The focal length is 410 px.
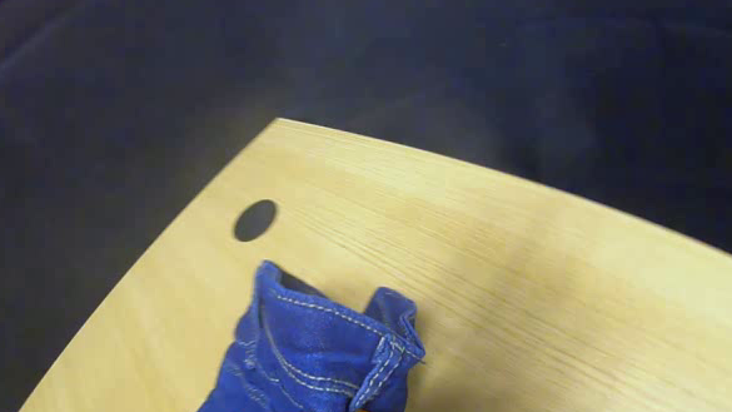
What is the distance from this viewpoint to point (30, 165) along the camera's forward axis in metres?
0.314

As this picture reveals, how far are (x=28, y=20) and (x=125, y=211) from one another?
280mm

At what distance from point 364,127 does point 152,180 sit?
330mm

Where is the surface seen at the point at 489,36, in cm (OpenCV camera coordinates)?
(20.5, -31.8, 60.2)

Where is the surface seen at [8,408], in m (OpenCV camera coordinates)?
(-0.541, 0.320, 0.366)

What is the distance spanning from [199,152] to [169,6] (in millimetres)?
204

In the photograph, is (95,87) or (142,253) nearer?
(95,87)

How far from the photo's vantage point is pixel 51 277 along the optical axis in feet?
1.242

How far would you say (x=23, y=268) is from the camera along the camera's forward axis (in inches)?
13.55

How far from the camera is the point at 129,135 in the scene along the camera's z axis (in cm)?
38.7

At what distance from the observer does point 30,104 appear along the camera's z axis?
287 millimetres

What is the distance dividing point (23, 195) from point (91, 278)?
0.160 meters

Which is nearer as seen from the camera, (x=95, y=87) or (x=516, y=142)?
(x=95, y=87)

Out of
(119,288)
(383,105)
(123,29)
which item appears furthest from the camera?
(383,105)

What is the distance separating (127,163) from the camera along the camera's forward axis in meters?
0.401

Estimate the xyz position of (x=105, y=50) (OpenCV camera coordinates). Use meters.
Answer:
(-0.243, -0.189, 0.321)

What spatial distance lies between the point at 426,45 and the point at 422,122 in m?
0.143

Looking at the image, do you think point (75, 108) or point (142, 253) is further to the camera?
point (142, 253)

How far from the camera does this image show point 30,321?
371mm

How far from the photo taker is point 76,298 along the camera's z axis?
16.41 inches

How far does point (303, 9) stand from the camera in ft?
1.516

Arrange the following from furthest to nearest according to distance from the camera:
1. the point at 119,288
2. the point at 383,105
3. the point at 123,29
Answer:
the point at 383,105, the point at 119,288, the point at 123,29

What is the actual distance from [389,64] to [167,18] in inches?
13.74
